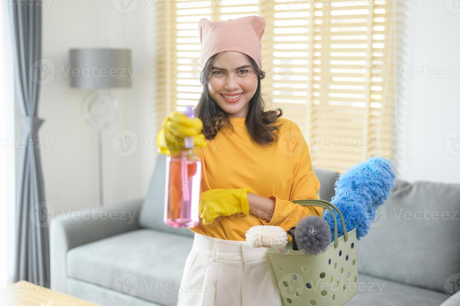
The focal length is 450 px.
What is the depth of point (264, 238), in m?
1.064
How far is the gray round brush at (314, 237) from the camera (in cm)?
105.5
